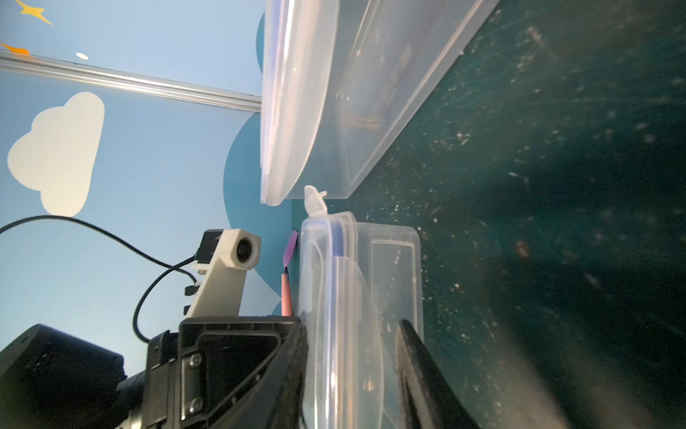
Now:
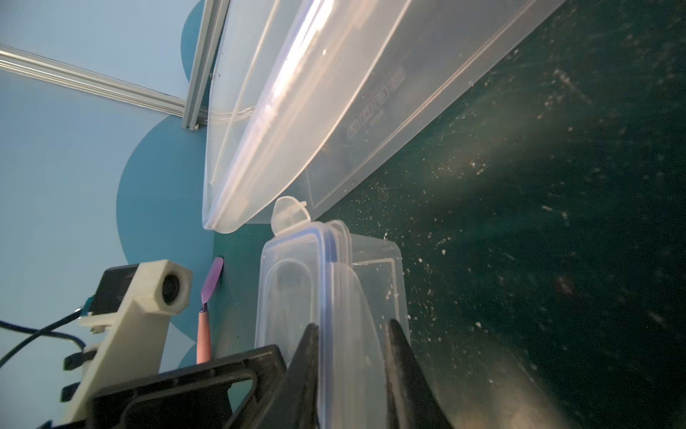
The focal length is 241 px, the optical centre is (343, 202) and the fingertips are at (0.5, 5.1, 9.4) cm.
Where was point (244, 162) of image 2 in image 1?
[273, 150]
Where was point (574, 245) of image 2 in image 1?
[531, 210]
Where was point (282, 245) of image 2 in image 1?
[311, 228]
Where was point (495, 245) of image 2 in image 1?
[472, 213]
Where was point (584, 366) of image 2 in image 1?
[531, 323]
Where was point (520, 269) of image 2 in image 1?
[489, 234]
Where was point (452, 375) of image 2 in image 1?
[437, 330]
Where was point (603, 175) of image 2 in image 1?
[560, 137]
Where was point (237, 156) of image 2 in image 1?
[269, 146]
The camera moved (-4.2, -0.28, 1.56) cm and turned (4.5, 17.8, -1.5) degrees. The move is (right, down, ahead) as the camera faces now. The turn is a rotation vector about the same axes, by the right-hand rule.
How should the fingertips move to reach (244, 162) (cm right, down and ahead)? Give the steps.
Same point in image 1: (273, 150)
Lens distortion: small
With the camera's turn undone = (273, 150) rotated by (-4.5, -17.8, 1.5) degrees = (184, 160)
Shift in x = 184 - 244 = -60 px
Pixels from centre = 184 - 343 = -159 px
Depth = (focal length * move right - pixels from centre * move ahead) / shift = (241 * (-4.2) - (-159) * 1.56) / (-60) = (-1012.2 - (-248.04)) / (-60) = -764.16 / (-60) = 12.7 cm
Right of the camera = (x - centre x) * depth / focal length = (244 - 343) * 12.7 / 241 = -5.2 cm
Down from the camera = (y - centre y) * depth / focal length = (162 - 202) * 12.7 / 241 = -2.1 cm
Offset = (right, down, depth) - fingertips = (-5.2, -2.1, 12.7) - (0.5, 5.1, 9.4) = (-5.7, -7.2, 3.3) cm
Between the fingers? no
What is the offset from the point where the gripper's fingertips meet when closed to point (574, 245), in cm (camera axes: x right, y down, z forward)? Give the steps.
Same point in image 1: (531, 210)
Lens distortion: small
With the camera's turn undone = (531, 210) rotated by (-4.5, -17.8, 1.5) degrees = (432, 230)
Shift in x = 432 - 574 = -142 px
Pixels from centre = 432 - 343 = 89 px
Depth = (focal length * move right - pixels from centre * move ahead) / shift = (241 * (-4.2) - 89 * 1.56) / (-142) = (-1012.2 - 138.84) / (-142) = -1151.04 / (-142) = 8.1 cm
Right of the camera = (x - centre x) * depth / focal length = (574 - 343) * 8.1 / 241 = 7.8 cm
Down from the camera = (y - centre y) * depth / focal length = (245 - 202) * 8.1 / 241 = 1.4 cm
Offset = (right, down, depth) - fingertips = (7.8, 1.4, 8.1) - (0.5, 5.1, 9.4) = (7.3, -3.7, -1.3) cm
Between the fingers? no
